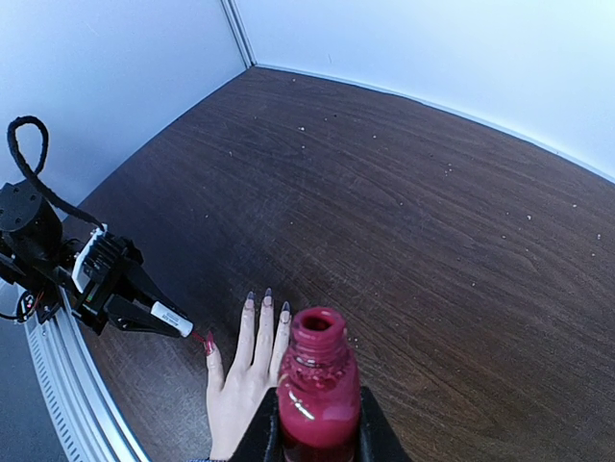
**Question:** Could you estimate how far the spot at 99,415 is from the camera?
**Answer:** That's 32.5 cm.

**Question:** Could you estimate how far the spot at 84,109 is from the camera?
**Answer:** That's 59.2 cm.

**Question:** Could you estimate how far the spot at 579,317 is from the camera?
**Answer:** That's 27.8 cm.

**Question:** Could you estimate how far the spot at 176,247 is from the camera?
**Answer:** That's 47.5 cm.

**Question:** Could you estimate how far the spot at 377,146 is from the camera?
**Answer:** That's 51.3 cm.

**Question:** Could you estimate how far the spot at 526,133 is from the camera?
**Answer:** That's 46.4 cm.

